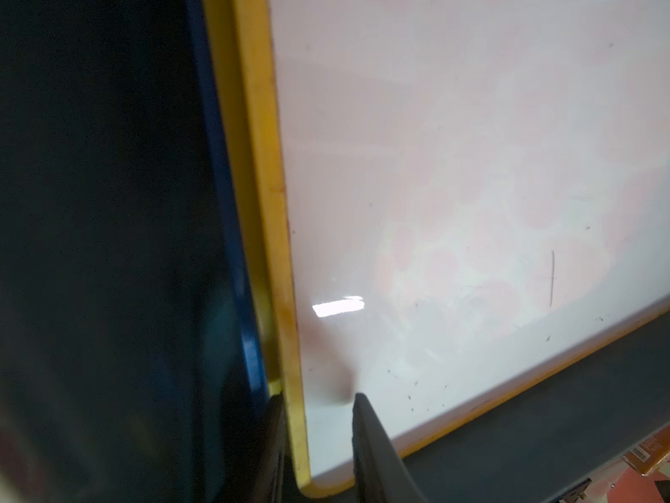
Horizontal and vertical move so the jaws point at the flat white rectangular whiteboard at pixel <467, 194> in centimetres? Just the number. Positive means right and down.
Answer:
+4, -6
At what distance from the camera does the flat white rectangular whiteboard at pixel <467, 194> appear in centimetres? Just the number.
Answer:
8
